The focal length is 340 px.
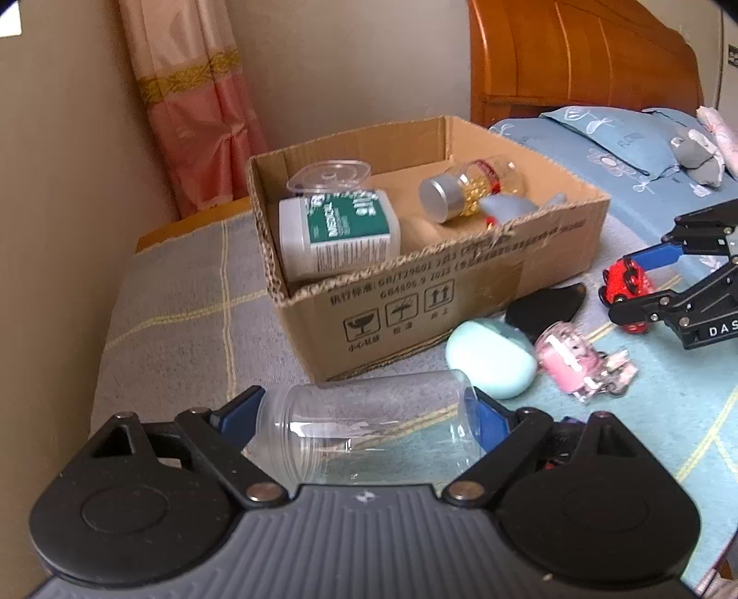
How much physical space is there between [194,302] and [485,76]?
0.995m

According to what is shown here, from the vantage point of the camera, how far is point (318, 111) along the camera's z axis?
924mm

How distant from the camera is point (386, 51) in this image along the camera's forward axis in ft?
2.751

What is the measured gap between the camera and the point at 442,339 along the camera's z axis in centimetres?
22.6

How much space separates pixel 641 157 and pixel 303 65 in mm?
982

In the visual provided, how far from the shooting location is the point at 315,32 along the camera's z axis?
746 mm

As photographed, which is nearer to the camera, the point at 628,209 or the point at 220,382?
the point at 220,382

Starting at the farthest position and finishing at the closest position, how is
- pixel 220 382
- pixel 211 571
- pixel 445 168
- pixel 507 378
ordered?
pixel 445 168 > pixel 220 382 > pixel 507 378 > pixel 211 571

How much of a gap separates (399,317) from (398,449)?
0.090 m

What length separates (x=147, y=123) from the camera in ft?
1.858

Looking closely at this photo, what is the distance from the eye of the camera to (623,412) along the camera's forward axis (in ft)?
0.560

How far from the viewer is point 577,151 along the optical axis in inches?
28.34

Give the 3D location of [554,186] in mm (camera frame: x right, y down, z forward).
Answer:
(167, -107, 256)

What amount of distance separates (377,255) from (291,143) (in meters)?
0.902

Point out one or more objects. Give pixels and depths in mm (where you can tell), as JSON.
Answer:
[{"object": "clear lid", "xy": [330, 175]}, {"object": "clear plastic jar", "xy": [364, 428]}, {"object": "white-and-green bottle", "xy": [336, 230], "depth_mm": 228}, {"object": "cardboard box", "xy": [415, 300], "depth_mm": 189}, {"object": "capsule bottle", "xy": [466, 191], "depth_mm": 261}, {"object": "mint egg-shaped case", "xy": [488, 363], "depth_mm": 190}]

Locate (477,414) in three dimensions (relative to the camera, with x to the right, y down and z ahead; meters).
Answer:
(0.040, 0.038, 0.114)

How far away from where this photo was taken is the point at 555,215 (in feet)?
0.619

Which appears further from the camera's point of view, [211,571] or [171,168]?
[171,168]
